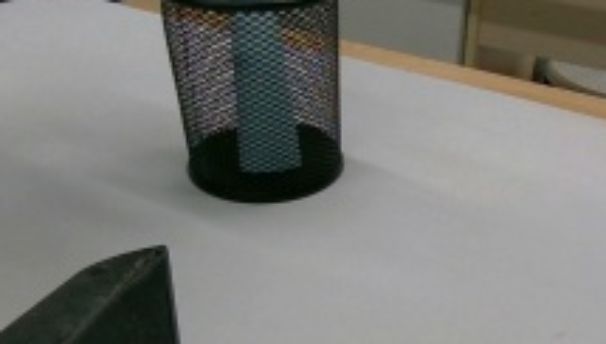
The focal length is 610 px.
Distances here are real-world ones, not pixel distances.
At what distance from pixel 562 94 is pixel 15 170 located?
1.288 ft

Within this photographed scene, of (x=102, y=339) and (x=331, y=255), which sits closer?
(x=102, y=339)

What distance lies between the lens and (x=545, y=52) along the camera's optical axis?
56.80 inches

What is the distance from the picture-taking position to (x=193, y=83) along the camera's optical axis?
294 mm

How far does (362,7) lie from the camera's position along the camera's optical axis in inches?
65.27

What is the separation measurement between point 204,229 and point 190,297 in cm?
4.9

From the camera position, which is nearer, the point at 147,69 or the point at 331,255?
the point at 331,255

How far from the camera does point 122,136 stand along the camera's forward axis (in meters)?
0.382

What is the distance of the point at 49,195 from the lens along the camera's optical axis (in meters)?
0.325

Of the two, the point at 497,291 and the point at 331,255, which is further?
the point at 331,255

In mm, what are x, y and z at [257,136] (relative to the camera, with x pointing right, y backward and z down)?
(-19, -298, -16)

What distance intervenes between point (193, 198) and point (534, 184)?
0.178 meters

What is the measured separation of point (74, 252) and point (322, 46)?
142 mm

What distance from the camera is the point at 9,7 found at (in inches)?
25.32

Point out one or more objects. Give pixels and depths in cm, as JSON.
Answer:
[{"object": "cup", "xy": [255, 77], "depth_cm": 28.3}]

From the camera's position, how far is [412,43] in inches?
63.19

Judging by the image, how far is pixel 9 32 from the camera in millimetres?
570

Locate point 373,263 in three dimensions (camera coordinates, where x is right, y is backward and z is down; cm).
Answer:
(3.1, -26.3, 4.0)
